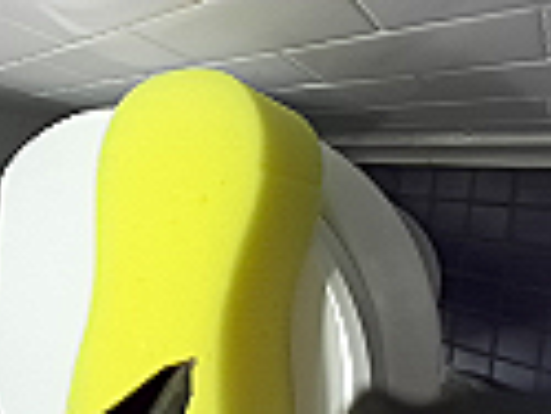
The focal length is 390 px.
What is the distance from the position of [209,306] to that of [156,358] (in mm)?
42

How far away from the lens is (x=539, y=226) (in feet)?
1.752

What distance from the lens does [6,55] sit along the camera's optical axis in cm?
36.2

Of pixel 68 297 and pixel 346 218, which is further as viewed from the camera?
pixel 68 297

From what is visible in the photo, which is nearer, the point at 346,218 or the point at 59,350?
the point at 346,218

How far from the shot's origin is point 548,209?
20.90 inches

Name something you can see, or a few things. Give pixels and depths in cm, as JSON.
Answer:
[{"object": "sponge", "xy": [200, 231], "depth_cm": 17.0}, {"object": "lid", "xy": [33, 275], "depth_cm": 37.4}]

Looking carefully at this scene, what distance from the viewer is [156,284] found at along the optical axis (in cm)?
18.1

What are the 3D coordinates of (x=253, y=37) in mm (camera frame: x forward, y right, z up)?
(276, -16, 121)

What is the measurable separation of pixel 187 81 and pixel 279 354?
0.461 feet

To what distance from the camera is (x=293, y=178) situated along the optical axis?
0.173 metres

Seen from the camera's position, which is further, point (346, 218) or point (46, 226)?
point (46, 226)

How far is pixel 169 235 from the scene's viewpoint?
17.9 centimetres

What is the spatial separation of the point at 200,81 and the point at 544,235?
534 mm

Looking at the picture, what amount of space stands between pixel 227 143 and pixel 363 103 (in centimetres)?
26.9

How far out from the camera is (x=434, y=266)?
570 millimetres

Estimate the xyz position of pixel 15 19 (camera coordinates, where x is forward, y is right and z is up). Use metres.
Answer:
(0.281, -0.199, 0.144)

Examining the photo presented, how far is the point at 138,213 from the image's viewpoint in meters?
0.192
